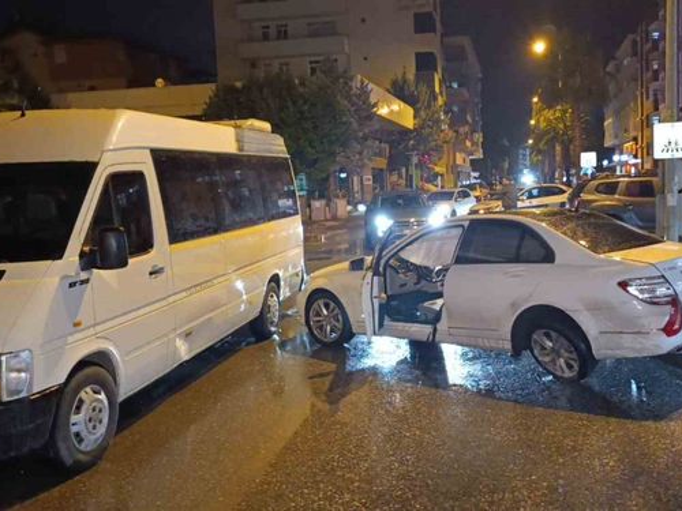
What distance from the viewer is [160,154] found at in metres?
7.34

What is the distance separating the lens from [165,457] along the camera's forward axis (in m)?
5.85

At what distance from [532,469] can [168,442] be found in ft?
9.00

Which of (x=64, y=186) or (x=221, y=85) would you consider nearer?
(x=64, y=186)

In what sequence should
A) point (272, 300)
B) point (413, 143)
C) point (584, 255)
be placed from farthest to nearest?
1. point (413, 143)
2. point (272, 300)
3. point (584, 255)

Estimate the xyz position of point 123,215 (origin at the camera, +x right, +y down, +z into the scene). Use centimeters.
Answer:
(-173, -31, 649)

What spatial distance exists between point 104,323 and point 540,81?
5144cm

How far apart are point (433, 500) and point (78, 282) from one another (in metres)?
2.81

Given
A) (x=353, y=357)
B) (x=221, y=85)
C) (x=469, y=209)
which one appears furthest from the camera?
(x=221, y=85)

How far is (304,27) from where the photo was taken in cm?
6522

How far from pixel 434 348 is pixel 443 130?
60152 mm

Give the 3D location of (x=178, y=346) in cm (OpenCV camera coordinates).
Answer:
(-145, 81, 723)

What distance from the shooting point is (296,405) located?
7.01m

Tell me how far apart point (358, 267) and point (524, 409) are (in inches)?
121

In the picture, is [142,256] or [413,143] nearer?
[142,256]

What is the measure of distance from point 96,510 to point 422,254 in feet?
17.6

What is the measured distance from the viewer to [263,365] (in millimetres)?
8607

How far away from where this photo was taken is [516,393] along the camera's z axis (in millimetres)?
7010

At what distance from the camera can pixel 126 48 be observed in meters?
63.2

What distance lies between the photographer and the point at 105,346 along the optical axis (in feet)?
19.5

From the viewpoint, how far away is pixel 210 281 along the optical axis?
26.5ft

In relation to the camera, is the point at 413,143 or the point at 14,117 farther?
the point at 413,143

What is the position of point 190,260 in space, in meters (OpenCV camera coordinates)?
(-1.39, 0.05, 7.52)
